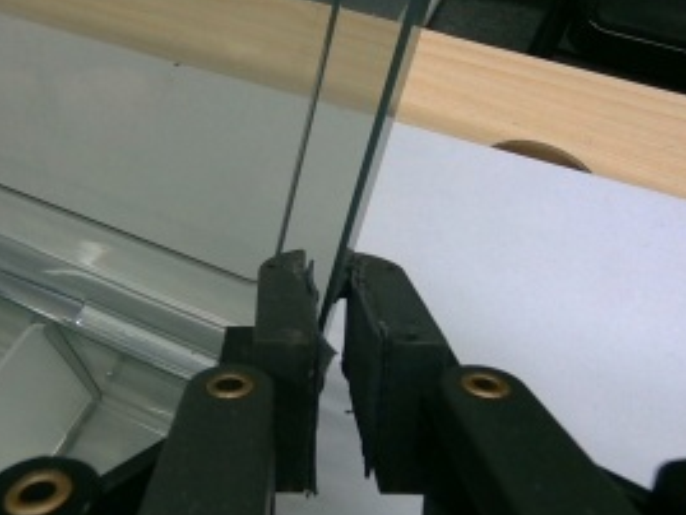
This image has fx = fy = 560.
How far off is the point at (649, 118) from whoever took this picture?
26.0 centimetres

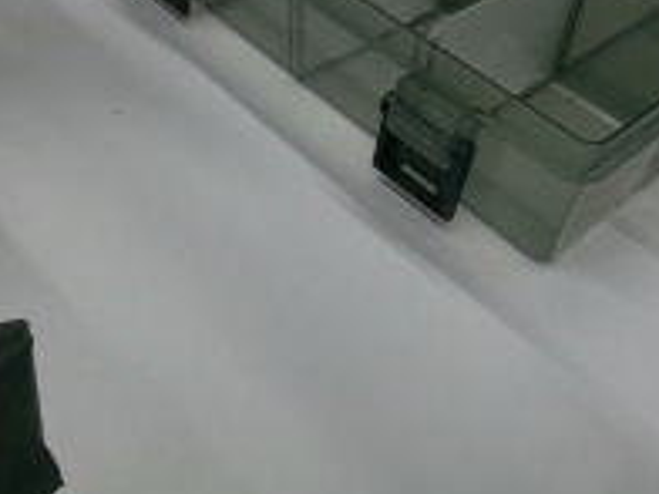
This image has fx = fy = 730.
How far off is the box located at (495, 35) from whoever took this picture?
19.4 centimetres

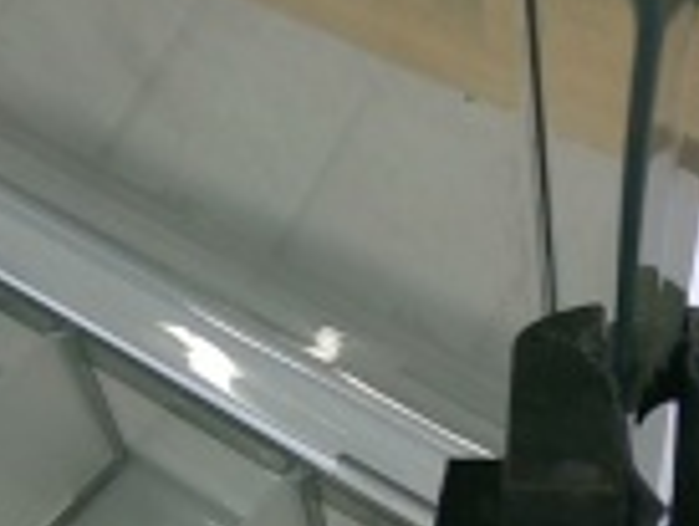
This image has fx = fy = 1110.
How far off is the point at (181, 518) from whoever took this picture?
21.4 centimetres

